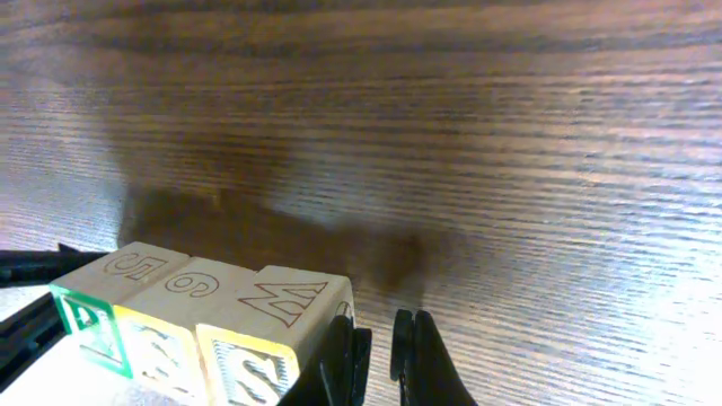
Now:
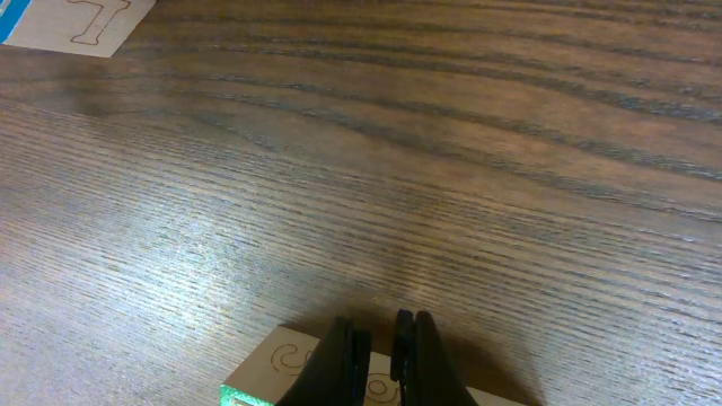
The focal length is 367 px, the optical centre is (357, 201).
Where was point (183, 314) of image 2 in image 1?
hidden
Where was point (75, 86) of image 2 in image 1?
out of view
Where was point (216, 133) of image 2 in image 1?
[32, 81]
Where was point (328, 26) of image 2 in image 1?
out of view
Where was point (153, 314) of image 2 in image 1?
hidden
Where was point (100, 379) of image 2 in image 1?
hidden
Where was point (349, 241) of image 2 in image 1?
[144, 155]
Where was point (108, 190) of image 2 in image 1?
out of view
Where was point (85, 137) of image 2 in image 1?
out of view
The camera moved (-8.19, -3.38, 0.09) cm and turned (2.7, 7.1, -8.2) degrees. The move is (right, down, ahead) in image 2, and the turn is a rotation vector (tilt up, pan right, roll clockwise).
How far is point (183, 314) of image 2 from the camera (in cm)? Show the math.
Same point in image 1: hidden, so can't triangulate
Depth by eye ≈ 14.5 cm
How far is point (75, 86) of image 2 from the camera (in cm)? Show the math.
Same point in image 1: out of view, so can't triangulate
Depth by eye ≈ 13.4 cm
